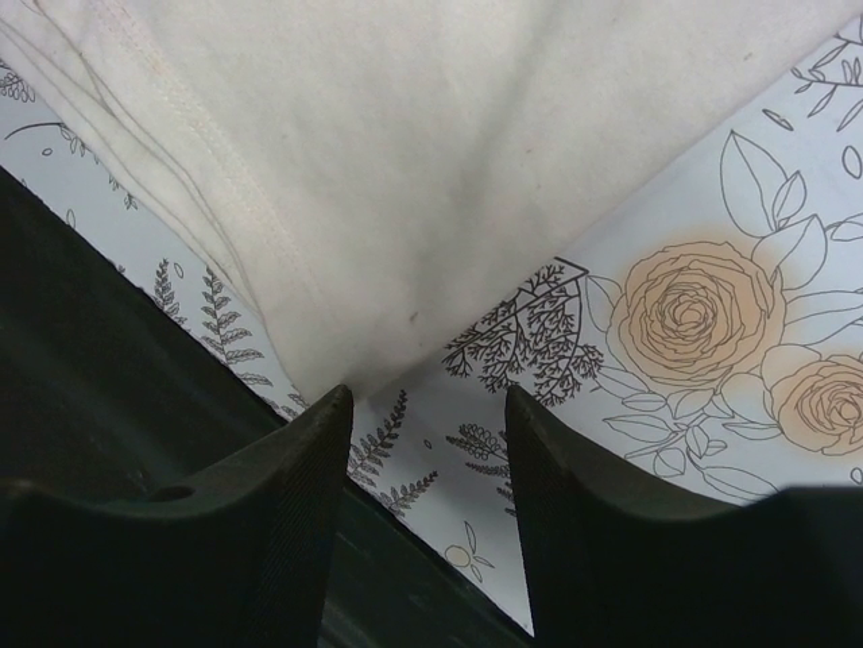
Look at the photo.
* **claw tip to the cloth at pixel (x=456, y=135) distance:** 7.0 centimeters
